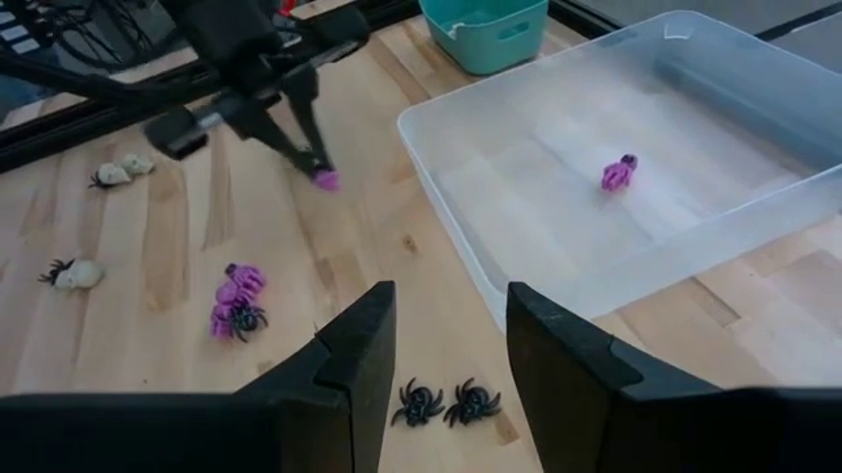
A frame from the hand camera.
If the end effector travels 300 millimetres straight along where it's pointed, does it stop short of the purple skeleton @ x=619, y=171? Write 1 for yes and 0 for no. 0
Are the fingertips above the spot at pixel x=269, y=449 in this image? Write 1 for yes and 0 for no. 1
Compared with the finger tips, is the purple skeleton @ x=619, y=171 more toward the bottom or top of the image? top
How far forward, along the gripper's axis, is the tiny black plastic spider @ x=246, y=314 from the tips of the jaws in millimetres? 161
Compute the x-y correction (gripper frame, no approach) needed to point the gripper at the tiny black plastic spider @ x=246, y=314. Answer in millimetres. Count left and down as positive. [128, 98]
